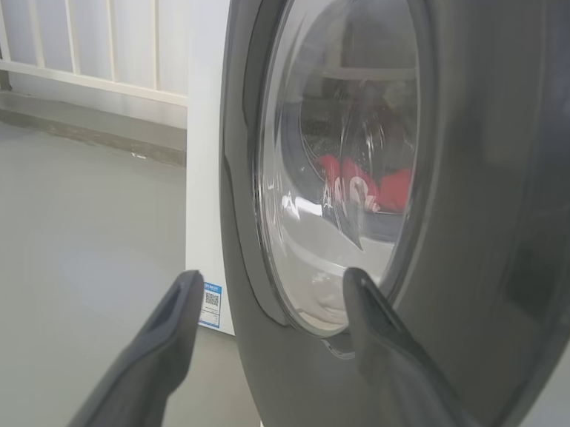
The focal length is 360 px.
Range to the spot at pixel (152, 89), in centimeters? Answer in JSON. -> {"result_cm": 146.2}
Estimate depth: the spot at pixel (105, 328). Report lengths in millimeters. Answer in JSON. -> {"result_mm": 707}
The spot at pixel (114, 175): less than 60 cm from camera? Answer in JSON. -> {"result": false}
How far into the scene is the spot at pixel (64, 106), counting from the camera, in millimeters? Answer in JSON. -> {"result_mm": 1620}
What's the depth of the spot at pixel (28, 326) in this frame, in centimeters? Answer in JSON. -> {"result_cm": 68.0}
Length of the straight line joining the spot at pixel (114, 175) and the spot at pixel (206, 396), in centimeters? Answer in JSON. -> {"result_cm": 101.0}
